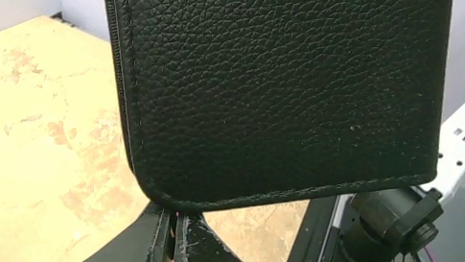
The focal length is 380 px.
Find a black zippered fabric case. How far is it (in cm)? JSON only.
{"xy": [280, 32], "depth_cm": 10.5}
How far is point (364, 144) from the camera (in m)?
0.116
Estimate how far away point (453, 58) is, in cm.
59.1
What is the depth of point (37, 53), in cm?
74.3
